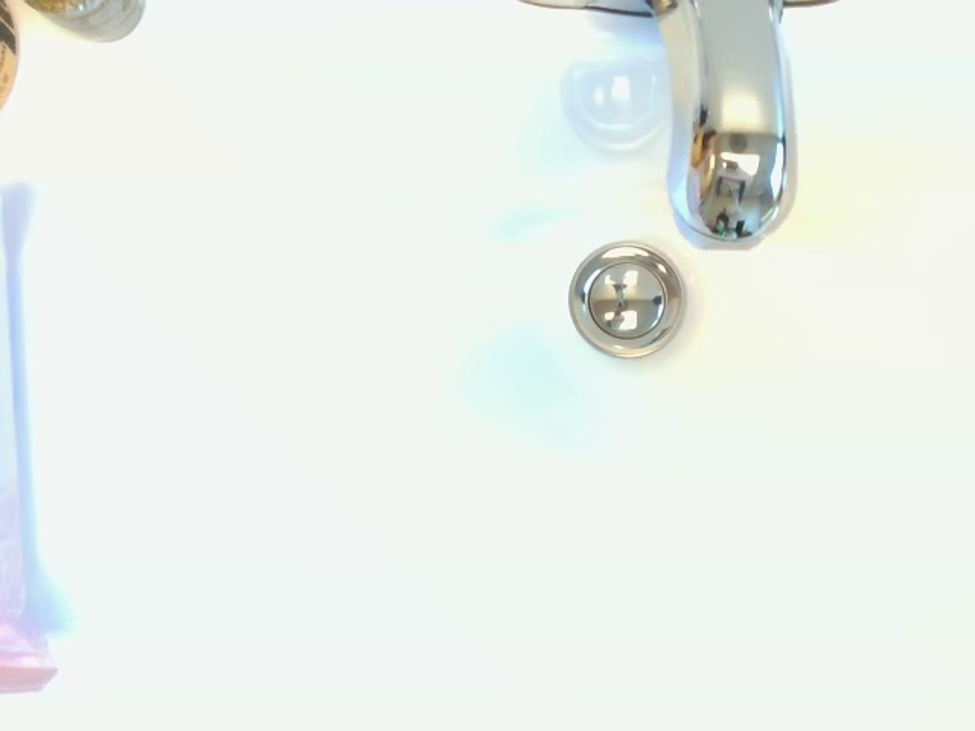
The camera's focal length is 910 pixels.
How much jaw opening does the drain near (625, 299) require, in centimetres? 5.8 cm
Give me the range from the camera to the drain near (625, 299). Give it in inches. 18.5 in
